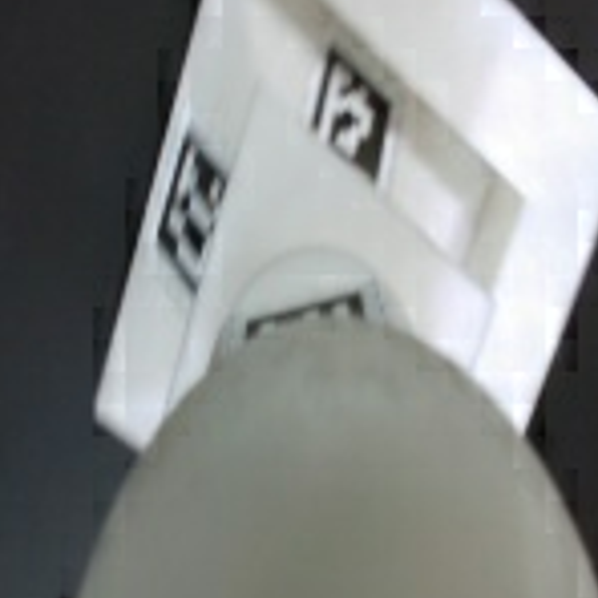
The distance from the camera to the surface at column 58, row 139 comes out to 18.3 centimeters.
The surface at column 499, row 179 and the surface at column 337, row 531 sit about 12.5 centimeters from each other.
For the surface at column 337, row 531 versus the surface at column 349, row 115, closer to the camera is the surface at column 337, row 531.
